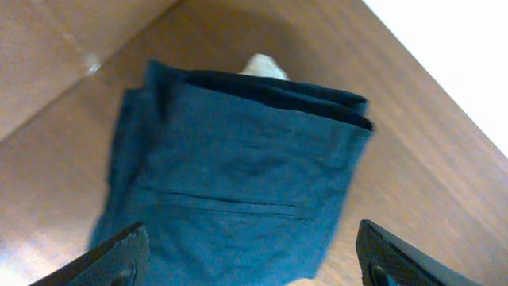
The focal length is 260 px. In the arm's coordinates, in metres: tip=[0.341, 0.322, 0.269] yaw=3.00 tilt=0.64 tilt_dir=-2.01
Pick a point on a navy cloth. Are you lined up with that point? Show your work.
Navy cloth: pixel (209, 198)
Spot straight below the gripper: (217, 200)
Offset right in the image ~ -0.007 m
Offset up in the image ~ 0.002 m
Image right, in the arm's axes = (cos(yaw), sin(yaw)) = (cos(3.00), sin(3.00)) = (-0.990, 0.141)
Image up, in the arm's axes = (-sin(yaw), cos(yaw)) = (-0.141, -0.990)
Move = offset right * image right + offset up * image up = -0.007 * (-0.990, 0.141) + 0.002 * (-0.141, -0.990) = (0.007, -0.003) m
New position = tip + move = (0.341, 0.322) + (0.007, -0.003) = (0.348, 0.319) m
Distance to move = sqrt(0.007**2 + (-0.003)**2) = 0.008 m
Lined up (within 0.02 m)? 0.008 < 0.02, so yes
